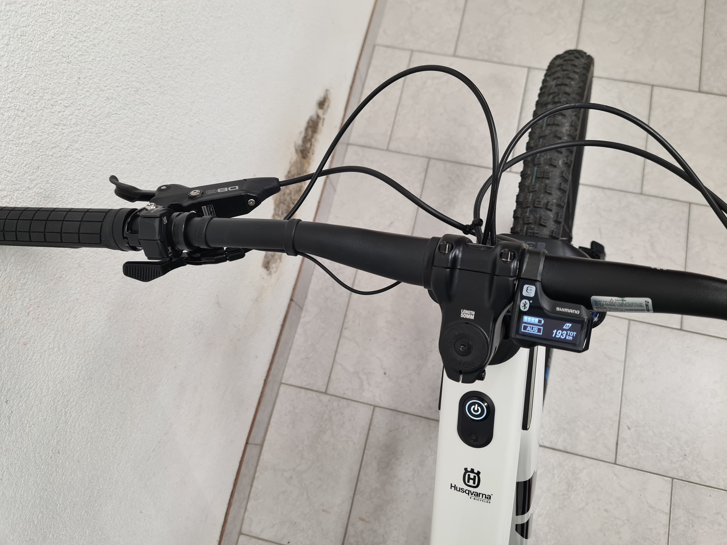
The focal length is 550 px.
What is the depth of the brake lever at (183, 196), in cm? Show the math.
Opposite edges: (115, 189), (279, 192)
Real span ≈ 13.6 cm
Span in the image = √((279 − 115)² + (192 − 189)²) = 164 px
Depth = focal length × real span ÷ span in the image = 550 × 13.6 ÷ 164 = 45.6 cm
